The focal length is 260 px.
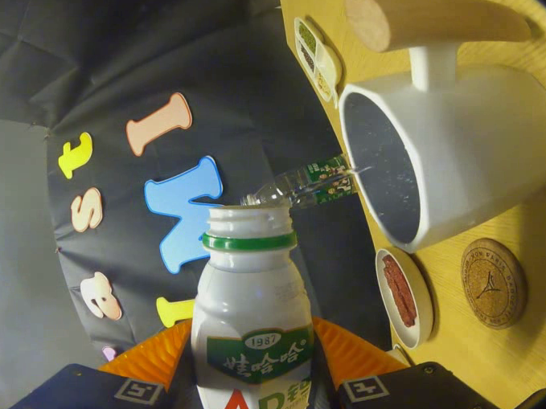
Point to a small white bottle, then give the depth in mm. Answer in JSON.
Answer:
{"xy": [252, 323], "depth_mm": 90}

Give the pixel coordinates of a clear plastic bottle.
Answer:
[307,185]

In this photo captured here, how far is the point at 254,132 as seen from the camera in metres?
0.83

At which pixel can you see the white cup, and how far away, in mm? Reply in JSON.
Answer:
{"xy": [458, 150], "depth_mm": 60}

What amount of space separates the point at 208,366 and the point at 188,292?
2.653ft

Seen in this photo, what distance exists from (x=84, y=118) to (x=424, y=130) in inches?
57.89

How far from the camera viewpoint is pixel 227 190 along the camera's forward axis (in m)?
0.83

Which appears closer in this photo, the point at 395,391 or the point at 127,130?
the point at 395,391

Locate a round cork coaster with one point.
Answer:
(493, 283)

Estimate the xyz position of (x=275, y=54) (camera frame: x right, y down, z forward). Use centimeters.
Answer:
(1.8, -65.0, 84.2)

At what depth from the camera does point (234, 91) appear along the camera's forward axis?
865 mm

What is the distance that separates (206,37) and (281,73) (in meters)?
0.44

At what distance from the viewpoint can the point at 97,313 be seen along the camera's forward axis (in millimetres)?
895

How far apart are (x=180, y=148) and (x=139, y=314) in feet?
2.45

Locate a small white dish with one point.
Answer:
(404, 297)

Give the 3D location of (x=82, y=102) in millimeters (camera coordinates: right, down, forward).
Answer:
(-1006, -646, 1037)

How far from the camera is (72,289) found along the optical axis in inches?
37.59

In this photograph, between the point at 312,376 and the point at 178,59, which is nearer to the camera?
the point at 312,376

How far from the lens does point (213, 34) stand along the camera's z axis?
89.6 cm

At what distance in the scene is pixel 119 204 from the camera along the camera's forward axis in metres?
0.93

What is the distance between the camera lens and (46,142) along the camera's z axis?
114.1 cm

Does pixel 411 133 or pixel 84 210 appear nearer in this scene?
pixel 411 133
